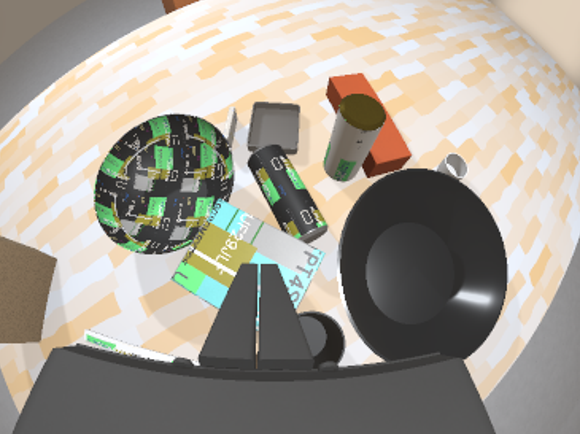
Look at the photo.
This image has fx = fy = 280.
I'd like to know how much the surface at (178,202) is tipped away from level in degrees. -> 0 degrees
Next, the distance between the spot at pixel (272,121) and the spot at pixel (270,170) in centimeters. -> 12.6 centimeters
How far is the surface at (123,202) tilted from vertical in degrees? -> 46 degrees
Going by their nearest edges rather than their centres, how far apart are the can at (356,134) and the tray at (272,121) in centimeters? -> 4.1 centimeters
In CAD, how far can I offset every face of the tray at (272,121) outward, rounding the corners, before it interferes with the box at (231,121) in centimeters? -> 2.4 centimeters
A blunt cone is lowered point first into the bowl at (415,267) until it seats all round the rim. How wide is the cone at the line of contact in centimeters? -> 24.4 centimeters
